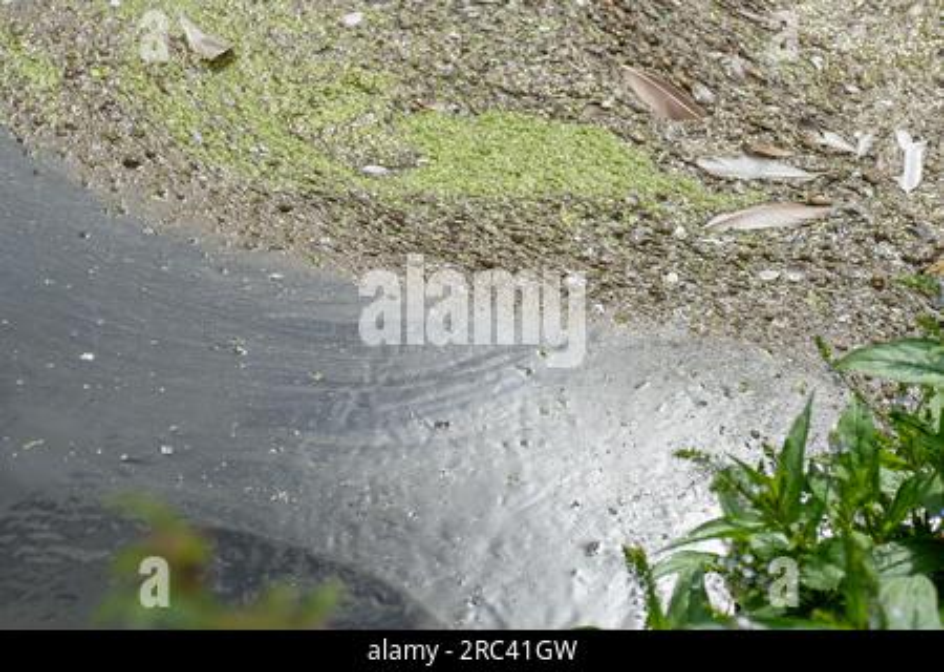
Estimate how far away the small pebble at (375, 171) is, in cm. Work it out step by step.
Endpoints: (361, 169), (390, 172)
Physical span ~ 5.5 cm
Span in pixels = sqrt((390 - 361)**2 + (172 - 169)**2) = 29 px
Focal length ~ 1380 px
Distance from the camera = focal length * physical span / span in pixels = 1380 * 5.5 / 29 = 261.7 cm
